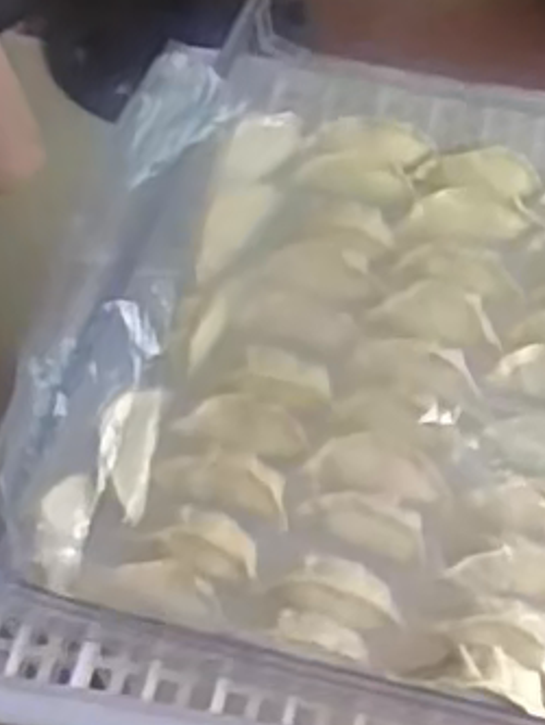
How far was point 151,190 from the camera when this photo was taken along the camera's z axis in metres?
0.67

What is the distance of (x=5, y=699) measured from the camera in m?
0.61

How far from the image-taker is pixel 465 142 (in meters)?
0.76

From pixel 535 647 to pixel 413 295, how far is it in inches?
8.30

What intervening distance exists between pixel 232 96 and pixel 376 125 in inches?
3.97

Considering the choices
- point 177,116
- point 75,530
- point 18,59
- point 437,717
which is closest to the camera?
point 437,717

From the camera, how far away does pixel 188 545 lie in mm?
602

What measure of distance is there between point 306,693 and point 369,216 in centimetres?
27.3

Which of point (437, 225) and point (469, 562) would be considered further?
point (437, 225)

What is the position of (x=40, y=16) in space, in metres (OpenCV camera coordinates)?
(-0.248, -0.374, 1.387)

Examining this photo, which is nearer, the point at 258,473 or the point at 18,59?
the point at 258,473

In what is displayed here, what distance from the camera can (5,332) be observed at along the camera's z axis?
1414 mm

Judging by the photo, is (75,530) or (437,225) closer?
(75,530)

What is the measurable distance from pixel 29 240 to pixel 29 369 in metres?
0.78

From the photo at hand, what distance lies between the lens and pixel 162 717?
1.949 feet

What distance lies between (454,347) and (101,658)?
9.49 inches

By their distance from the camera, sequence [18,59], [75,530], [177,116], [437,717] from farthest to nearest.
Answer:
[18,59]
[177,116]
[75,530]
[437,717]

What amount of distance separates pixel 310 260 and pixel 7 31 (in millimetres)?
845

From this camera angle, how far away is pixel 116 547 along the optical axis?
617mm

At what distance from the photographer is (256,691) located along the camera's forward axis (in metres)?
0.59

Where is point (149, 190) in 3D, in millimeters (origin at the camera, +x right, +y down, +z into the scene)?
(-64, -91, 670)

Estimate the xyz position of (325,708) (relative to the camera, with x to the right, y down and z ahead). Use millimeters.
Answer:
(25, 163, 577)

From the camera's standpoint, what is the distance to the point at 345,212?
711mm
